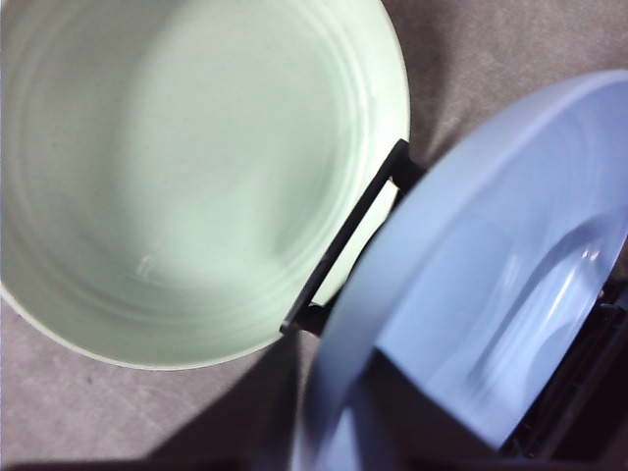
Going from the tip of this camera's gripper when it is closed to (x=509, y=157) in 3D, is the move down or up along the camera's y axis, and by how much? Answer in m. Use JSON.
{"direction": "up", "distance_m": 0.047}

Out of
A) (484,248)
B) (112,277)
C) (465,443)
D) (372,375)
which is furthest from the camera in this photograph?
(112,277)

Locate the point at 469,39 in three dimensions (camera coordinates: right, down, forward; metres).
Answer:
(0.090, -0.119, 0.271)

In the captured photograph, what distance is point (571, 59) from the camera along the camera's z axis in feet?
0.859

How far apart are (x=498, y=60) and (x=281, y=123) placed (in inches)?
5.63

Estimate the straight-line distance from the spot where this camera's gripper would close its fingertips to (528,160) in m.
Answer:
0.083

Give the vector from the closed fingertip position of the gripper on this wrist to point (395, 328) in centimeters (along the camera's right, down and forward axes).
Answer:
(2.3, 0.1, 1.8)

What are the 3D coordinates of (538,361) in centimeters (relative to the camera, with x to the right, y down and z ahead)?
(10.8, 6.4, 22.3)

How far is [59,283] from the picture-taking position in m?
0.177

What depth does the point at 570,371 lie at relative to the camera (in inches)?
9.29

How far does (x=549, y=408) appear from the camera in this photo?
23.5 cm

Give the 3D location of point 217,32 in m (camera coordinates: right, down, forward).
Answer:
(-0.045, -0.086, 0.190)

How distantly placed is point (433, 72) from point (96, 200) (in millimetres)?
204

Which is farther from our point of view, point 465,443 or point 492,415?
point 492,415

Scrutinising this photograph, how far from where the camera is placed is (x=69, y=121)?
16.6cm

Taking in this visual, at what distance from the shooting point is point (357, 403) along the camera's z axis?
0.095 m

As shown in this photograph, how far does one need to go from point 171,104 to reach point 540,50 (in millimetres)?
215

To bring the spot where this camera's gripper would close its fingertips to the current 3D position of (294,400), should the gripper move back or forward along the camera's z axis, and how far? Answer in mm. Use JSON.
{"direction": "back", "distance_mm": 18}

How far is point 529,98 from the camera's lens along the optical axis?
0.125m

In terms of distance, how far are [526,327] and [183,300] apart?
0.168 meters

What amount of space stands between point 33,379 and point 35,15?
0.812 ft

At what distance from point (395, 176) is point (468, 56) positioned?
102 mm

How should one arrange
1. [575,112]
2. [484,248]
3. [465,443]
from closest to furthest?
[465,443] < [575,112] < [484,248]

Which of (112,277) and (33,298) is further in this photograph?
(112,277)

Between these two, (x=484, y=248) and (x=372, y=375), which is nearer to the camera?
(x=372, y=375)

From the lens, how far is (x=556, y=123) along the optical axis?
0.130 metres

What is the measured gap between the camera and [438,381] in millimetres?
177
